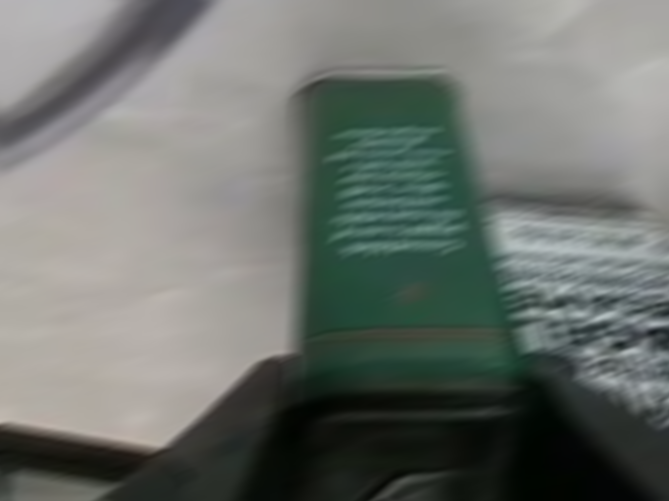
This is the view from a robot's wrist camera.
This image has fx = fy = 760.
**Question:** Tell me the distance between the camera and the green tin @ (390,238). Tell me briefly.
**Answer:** 10.9 cm, roughly.

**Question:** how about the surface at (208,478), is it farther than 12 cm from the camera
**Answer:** no

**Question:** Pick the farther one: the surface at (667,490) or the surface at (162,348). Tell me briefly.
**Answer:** The surface at (162,348).

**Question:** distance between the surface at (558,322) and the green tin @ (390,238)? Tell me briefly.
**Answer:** About 5.2 cm, straight-line.

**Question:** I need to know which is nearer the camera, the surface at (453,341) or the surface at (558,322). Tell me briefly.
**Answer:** the surface at (453,341)

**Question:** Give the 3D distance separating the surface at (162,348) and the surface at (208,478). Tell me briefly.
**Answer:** Estimated: 14.7 cm.

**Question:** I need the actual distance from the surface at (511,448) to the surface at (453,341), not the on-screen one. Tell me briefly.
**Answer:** Roughly 1.5 cm.

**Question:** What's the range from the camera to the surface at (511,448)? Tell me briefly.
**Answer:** It's 9.1 cm away.

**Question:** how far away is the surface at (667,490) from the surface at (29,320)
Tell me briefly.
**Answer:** Close to 17.7 cm.

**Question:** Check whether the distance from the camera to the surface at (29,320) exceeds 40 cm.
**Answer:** no

